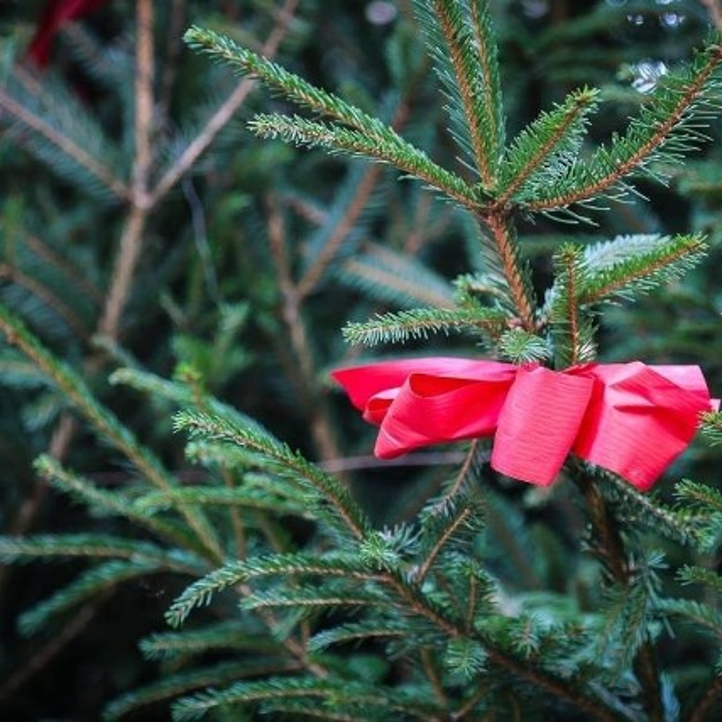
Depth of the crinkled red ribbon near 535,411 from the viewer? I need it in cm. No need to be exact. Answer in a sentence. In camera coordinates, the crinkled red ribbon near 535,411 has a depth of 67 cm.
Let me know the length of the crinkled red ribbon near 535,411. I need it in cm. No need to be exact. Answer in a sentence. Tip to tip, the crinkled red ribbon near 535,411 measures about 17 cm.
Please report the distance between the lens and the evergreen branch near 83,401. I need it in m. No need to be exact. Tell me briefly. The depth of the evergreen branch near 83,401 is 0.87 m.
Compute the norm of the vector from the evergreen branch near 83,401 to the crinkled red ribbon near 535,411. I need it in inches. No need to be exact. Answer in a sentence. The actual distance between the evergreen branch near 83,401 and the crinkled red ribbon near 535,411 is close to 13 in.
